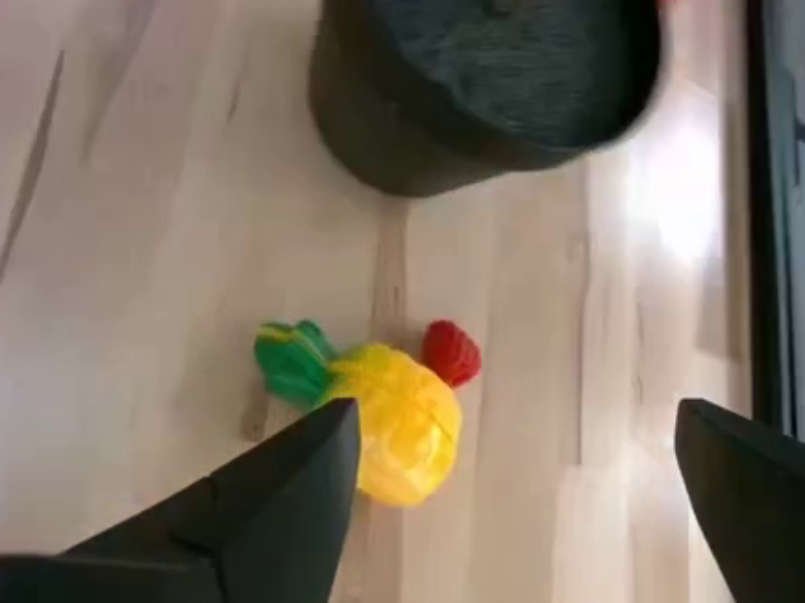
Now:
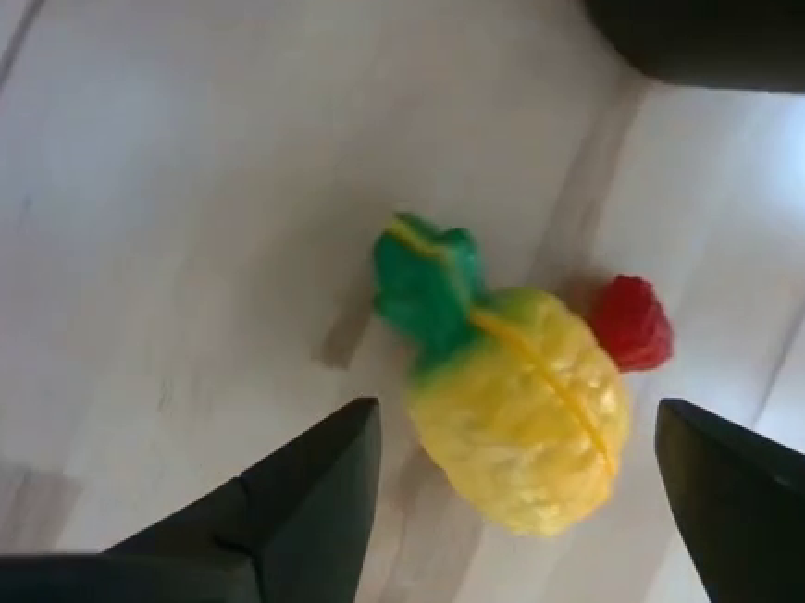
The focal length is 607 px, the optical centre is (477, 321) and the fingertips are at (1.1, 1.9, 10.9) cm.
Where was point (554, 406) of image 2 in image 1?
[391, 400]
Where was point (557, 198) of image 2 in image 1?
[372, 285]
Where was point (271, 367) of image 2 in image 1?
[207, 451]
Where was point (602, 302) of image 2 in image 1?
[426, 344]
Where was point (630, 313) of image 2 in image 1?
[444, 344]
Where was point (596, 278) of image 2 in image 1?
[417, 331]
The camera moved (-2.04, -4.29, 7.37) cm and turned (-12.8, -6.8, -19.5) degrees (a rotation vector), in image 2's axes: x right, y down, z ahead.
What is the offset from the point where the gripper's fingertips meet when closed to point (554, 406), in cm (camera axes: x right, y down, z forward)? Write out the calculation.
Match in image 1: (391, 400)
Lens distortion: small
Without the rotation = (391, 400) rotated by (12.8, 6.8, 19.5) degrees = (464, 245)
Shift in y = 245 - 406 = -161 px
Pixels from centre = 245 - 321 = -76 px
Depth = (focal length * move down - pixels from centre * move ahead) / shift = (607 * (-4.29) - (-76) * 7.37) / (-161) = (-2604.03 - (-560.12)) / (-161) = -2043.91 / (-161) = 12.7 cm
Right of the camera = (x - centre x) * depth / focal length = (554 - 477) * 12.7 / 607 = 1.6 cm
Down from the camera = (y - centre y) * depth / focal length = (406 - 321) * 12.7 / 607 = 1.8 cm
From the fingertips = (right, down, depth) - fingertips = (1.6, 1.8, 12.7) - (1.1, 1.9, 10.9) = (0.5, -0.1, 1.8) cm
Is that point where the fingertips would close? no
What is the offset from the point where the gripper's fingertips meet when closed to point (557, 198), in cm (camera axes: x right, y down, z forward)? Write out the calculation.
Match in image 1: (372, 285)
Lens distortion: small
Without the rotation = (372, 285) rotated by (12.8, 6.8, 19.5) degrees = (483, 126)
Shift in x = 483 - 557 = -74 px
Pixels from centre = 483 - 477 = 6 px
Depth = (focal length * move right - pixels from centre * move ahead) / shift = (607 * (-2.04) - 6 * 7.37) / (-74) = (-1238.28 - 44.22) / (-74) = -1282.5 / (-74) = 17.3 cm
Right of the camera = (x - centre x) * depth / focal length = (557 - 477) * 17.3 / 607 = 2.3 cm
Down from the camera = (y - centre y) * depth / focal length = (198 - 321) * 17.3 / 607 = -3.5 cm
From the fingertips = (right, down, depth) - fingertips = (2.3, -3.5, 17.3) - (1.1, 1.9, 10.9) = (1.2, -5.4, 6.4) cm
Is that point where the fingertips would close? no
